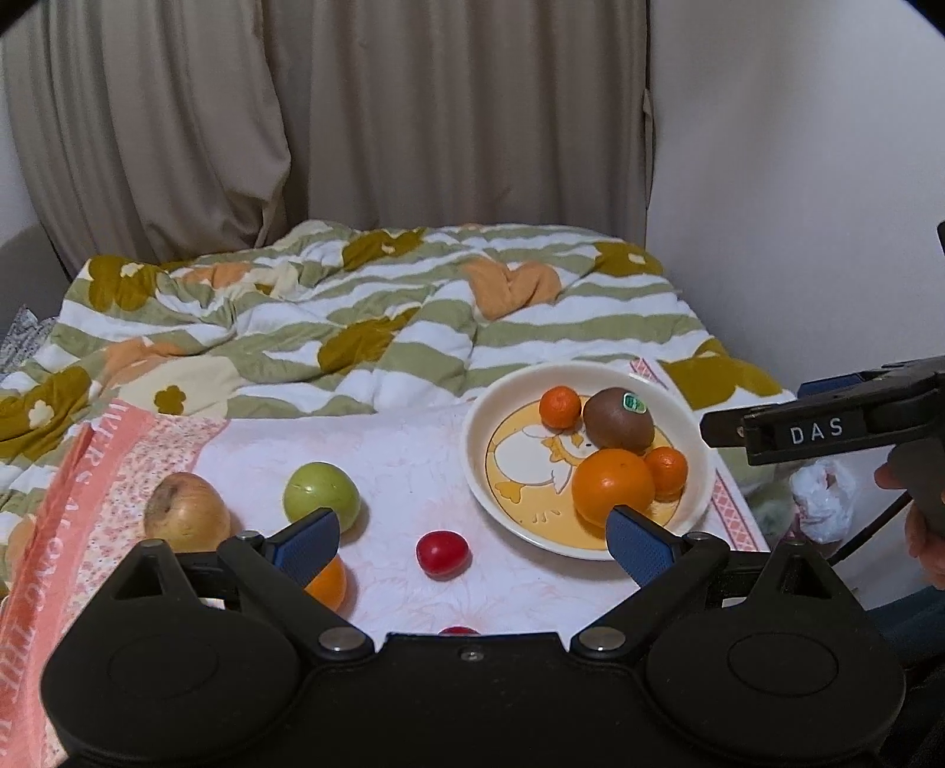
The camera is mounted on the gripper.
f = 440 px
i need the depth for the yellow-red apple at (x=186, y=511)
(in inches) Roughly 10.0 in from the viewpoint.
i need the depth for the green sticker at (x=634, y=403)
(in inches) Roughly 13.2 in from the viewpoint.
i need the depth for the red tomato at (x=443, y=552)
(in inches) Roughly 10.9 in from the viewpoint.
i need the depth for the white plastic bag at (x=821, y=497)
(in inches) Roughly 23.6 in from the viewpoint.
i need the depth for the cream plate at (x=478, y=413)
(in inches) Roughly 13.9 in from the viewpoint.
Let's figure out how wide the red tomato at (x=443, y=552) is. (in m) It's about 0.035 m across.
